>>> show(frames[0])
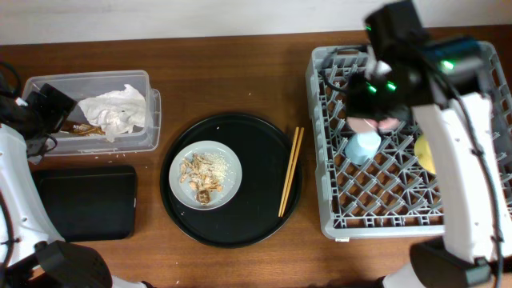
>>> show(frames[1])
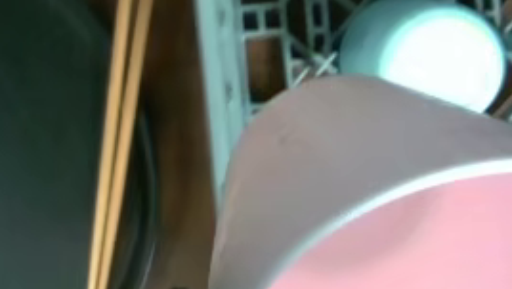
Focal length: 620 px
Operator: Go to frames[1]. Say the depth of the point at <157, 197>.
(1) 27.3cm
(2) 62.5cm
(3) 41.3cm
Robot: 3
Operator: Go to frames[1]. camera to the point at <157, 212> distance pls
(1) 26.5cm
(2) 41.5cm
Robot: 2
